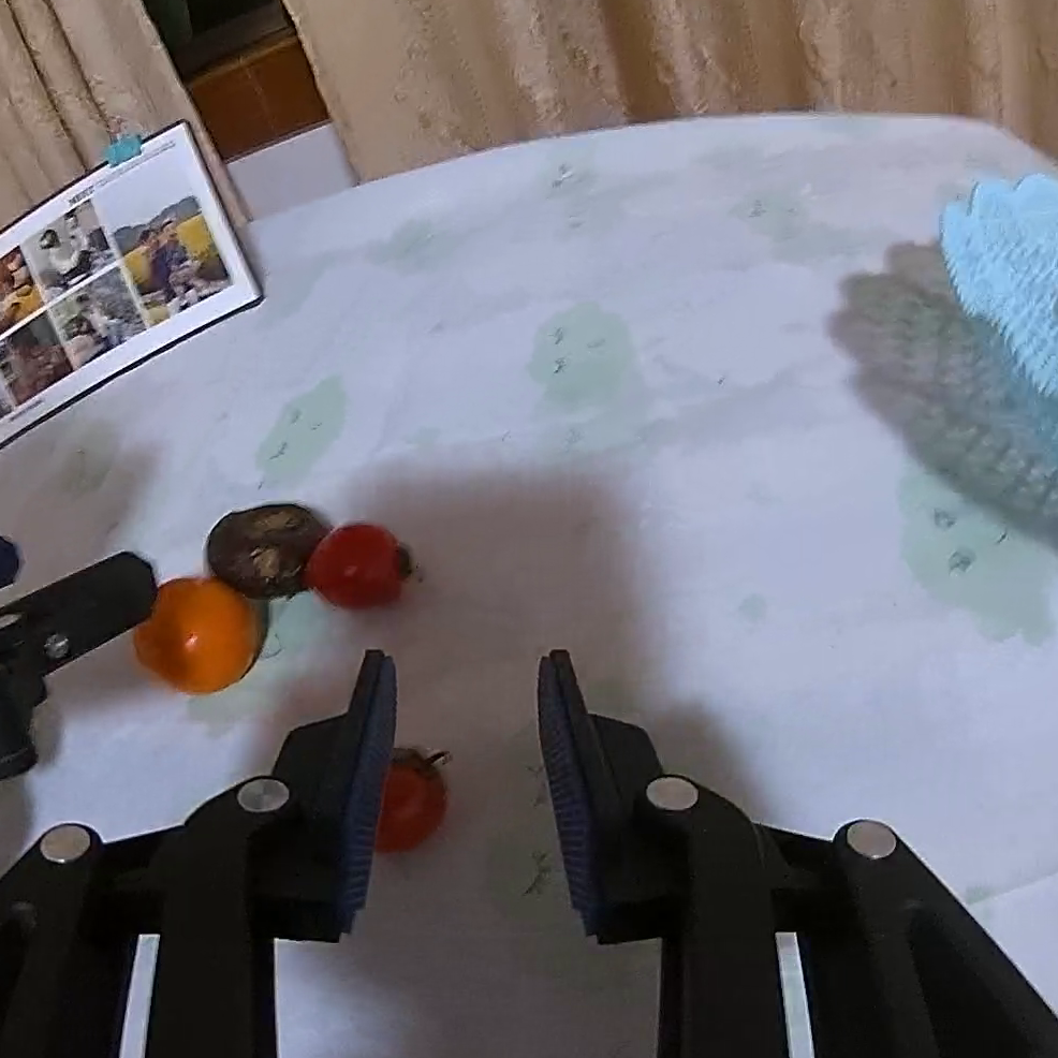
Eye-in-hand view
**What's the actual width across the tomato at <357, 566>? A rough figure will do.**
About 3 cm

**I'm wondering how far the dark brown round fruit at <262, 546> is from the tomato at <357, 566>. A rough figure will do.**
About 3 cm

